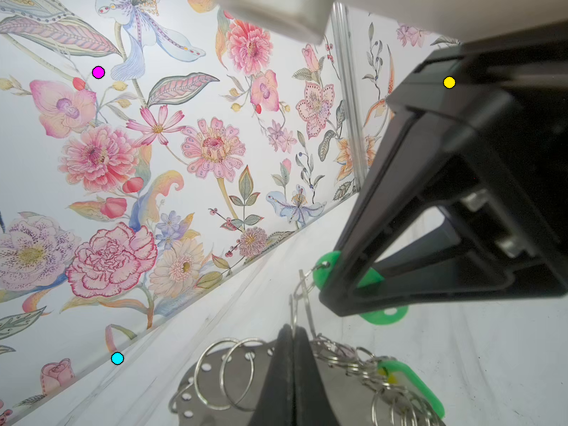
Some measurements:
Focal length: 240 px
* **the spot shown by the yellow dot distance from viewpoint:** 0.072 meters
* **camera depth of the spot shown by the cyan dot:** 0.486 meters
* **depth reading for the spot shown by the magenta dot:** 0.440 meters
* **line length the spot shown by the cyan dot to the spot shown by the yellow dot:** 0.636 meters
